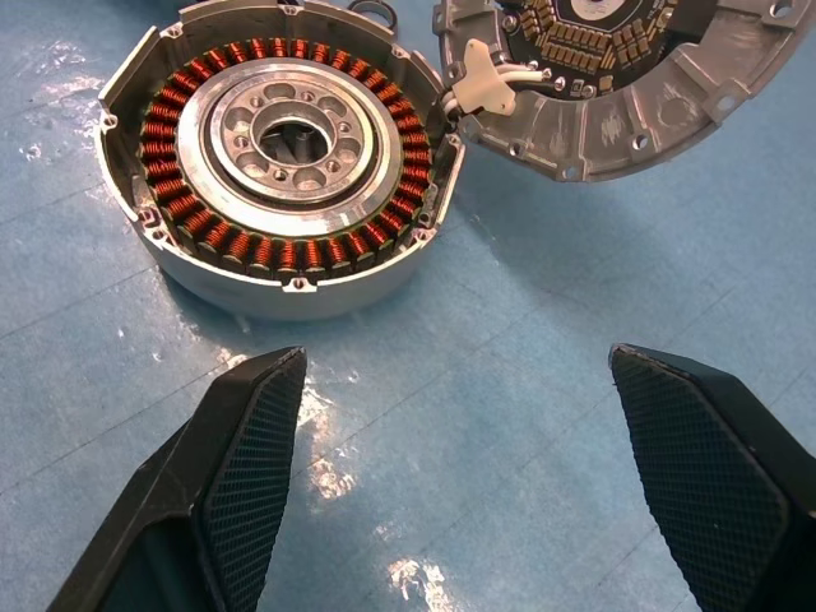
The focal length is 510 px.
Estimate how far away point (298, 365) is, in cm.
10.0
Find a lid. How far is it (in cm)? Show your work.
Location: (584, 89)
Opposite edges: (450, 90), (760, 90)
Size in the image = 760 - 450 = 310 px
Real size ≈ 7.7 cm
Depth = focal length * real size / size in the image = 510 * 7.7 / 310 = 12.7 cm
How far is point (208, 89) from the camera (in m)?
0.144
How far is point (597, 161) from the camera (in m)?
0.127
